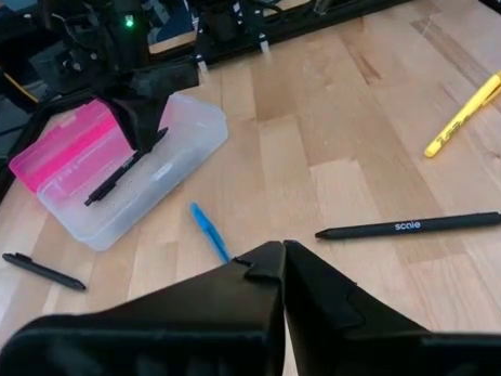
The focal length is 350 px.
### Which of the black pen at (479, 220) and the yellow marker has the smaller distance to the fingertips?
black pen

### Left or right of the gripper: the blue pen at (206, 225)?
left

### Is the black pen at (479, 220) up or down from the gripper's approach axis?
down

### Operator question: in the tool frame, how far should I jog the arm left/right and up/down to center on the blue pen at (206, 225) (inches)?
left 2; down 3

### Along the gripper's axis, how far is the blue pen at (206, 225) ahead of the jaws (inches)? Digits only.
8

